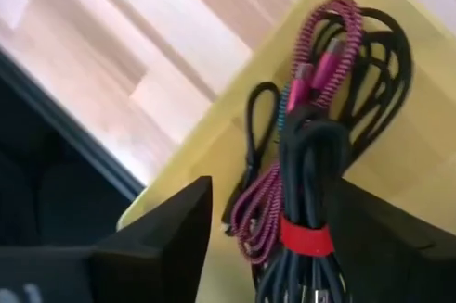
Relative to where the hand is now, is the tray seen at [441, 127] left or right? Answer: right
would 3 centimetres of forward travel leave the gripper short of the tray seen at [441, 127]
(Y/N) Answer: Y.
